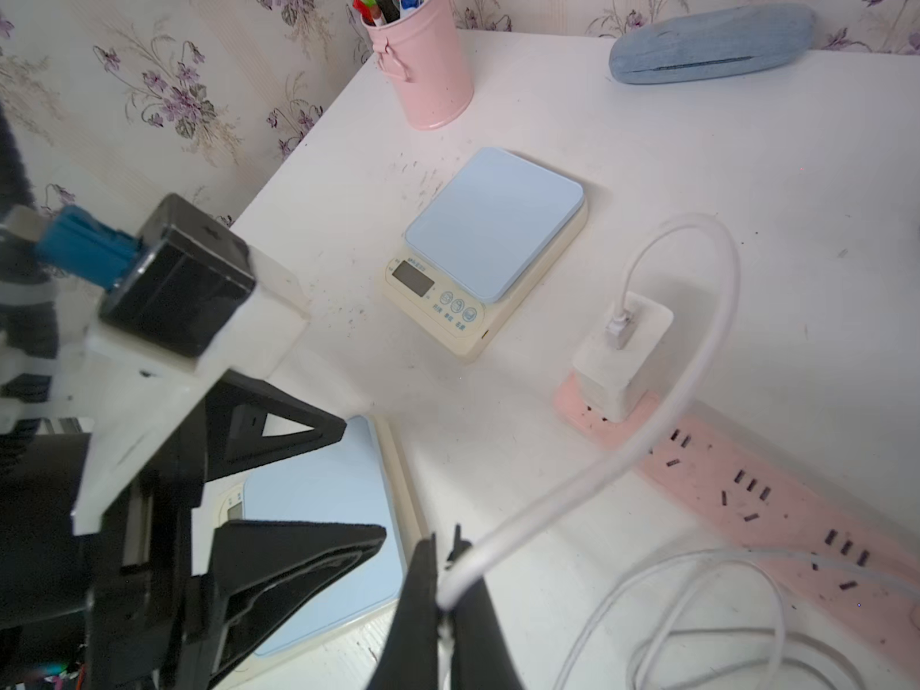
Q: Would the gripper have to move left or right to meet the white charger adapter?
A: Right.
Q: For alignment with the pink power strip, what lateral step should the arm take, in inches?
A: Right by 6.6 inches.
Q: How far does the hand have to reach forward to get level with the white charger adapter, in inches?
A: 4.6 inches.
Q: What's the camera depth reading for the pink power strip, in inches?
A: 8.2 inches.
